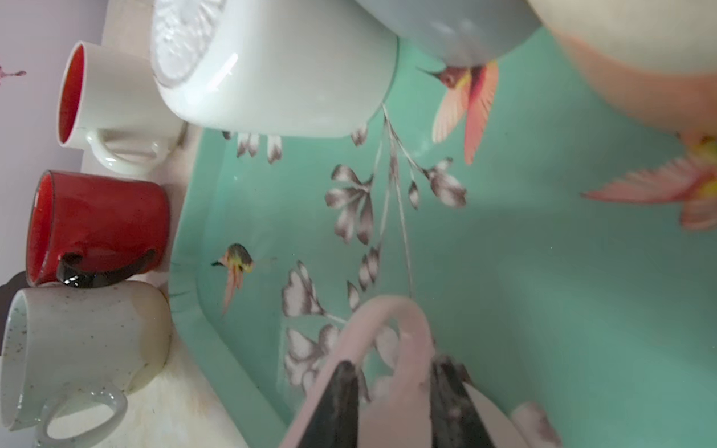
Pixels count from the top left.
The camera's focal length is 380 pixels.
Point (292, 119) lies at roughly 17.9 centimeters from the camera.
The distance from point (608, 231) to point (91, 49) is 37.9 centimeters.
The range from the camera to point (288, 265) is 25.1 centimeters.
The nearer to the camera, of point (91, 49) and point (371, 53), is point (371, 53).
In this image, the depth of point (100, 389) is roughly 32.4 centimeters.
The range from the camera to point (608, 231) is 12.6 centimeters.
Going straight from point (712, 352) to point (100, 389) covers 37.1 centimeters.
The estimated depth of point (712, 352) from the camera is 10.9 centimeters.
